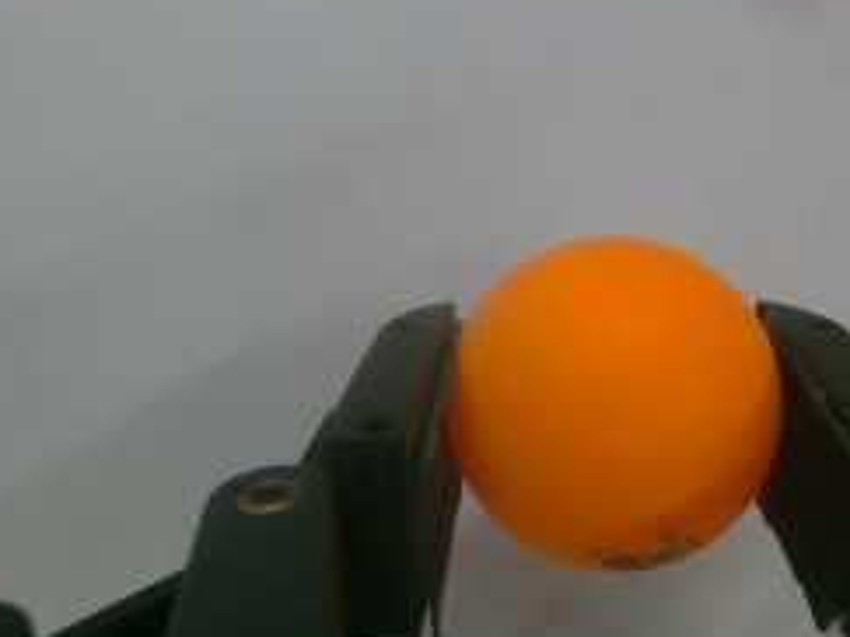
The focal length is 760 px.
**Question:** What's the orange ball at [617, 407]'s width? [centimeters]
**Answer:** About 3.6 centimeters.

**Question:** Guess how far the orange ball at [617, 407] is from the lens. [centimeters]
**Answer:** About 7.4 centimeters.

